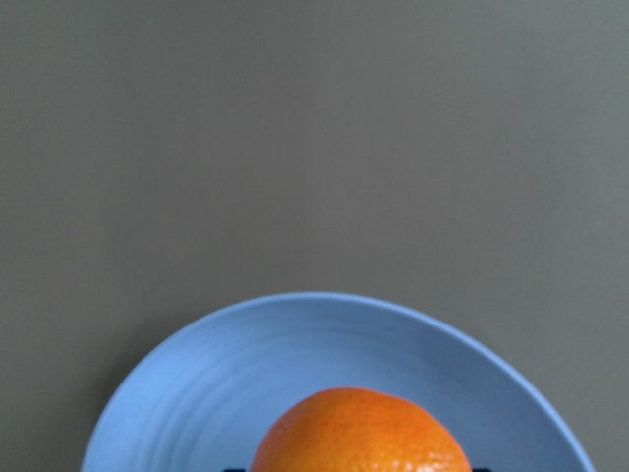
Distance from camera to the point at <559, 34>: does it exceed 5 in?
yes

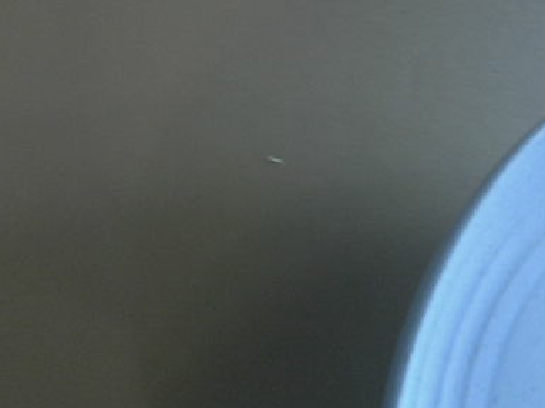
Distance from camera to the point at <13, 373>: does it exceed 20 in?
no

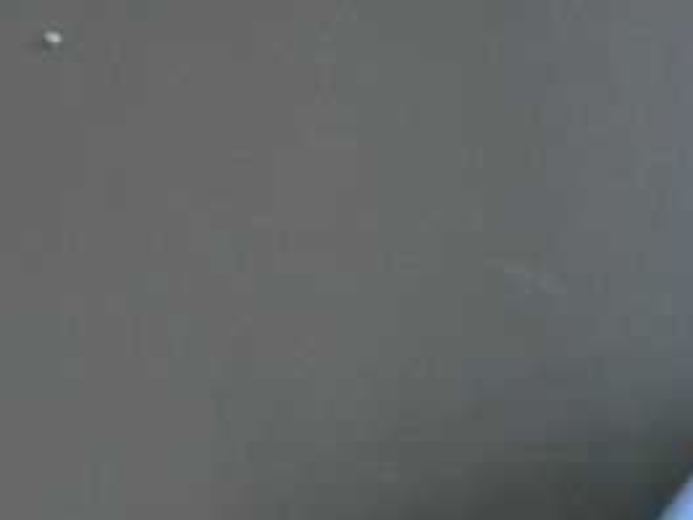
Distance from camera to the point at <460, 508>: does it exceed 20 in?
no

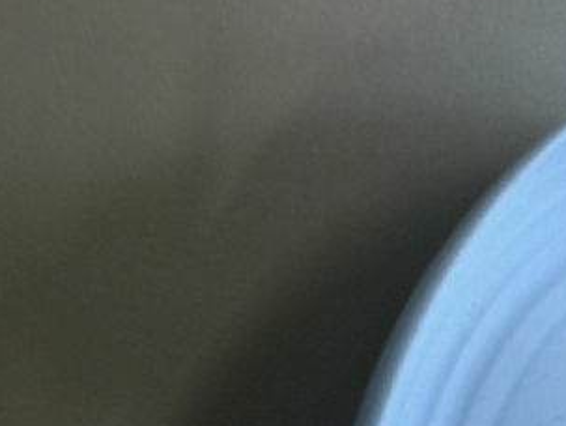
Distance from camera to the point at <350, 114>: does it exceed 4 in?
yes

